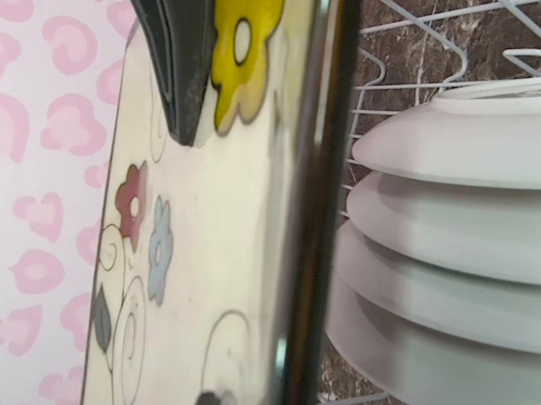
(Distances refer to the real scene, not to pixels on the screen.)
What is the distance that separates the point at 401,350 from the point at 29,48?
1.483ft

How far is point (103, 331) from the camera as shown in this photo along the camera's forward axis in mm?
186

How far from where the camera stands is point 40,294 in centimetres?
46.6

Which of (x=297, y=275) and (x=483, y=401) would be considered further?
(x=483, y=401)

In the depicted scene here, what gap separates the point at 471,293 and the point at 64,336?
0.420 m

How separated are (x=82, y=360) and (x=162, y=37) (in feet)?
1.446

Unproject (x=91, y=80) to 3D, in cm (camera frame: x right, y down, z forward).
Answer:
(-19.4, -12.4, 49.0)

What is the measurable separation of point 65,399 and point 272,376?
480 mm

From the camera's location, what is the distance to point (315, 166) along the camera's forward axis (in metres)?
0.064

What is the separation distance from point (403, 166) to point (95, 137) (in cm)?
38.2

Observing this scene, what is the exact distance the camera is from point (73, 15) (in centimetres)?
48.2

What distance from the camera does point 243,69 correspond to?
9.2 cm

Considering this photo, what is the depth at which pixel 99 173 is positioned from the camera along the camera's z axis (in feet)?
1.615

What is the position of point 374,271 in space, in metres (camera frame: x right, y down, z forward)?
(0.043, 0.026, 0.203)

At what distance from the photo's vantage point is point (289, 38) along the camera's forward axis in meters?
0.071

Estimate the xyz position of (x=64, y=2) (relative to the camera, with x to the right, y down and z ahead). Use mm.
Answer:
(-222, -201, 477)

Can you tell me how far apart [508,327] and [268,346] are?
0.125 metres

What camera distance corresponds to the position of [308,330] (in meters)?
0.067

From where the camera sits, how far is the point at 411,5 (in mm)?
490
